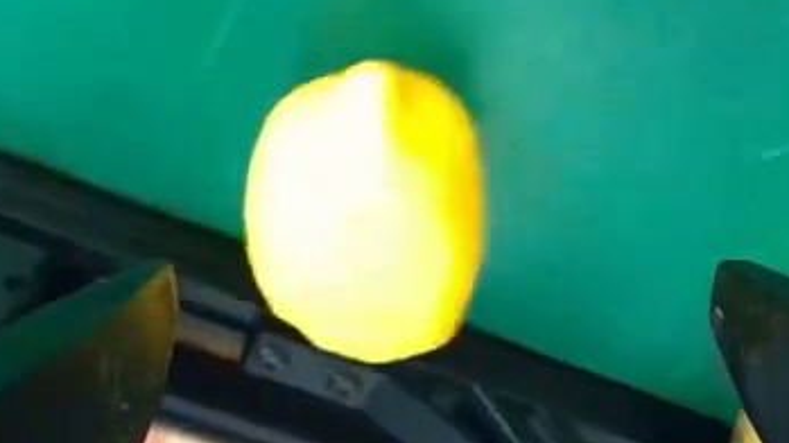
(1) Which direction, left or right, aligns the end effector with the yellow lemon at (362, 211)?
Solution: Left.
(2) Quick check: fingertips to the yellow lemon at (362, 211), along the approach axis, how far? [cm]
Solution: Approx. 2.3 cm.
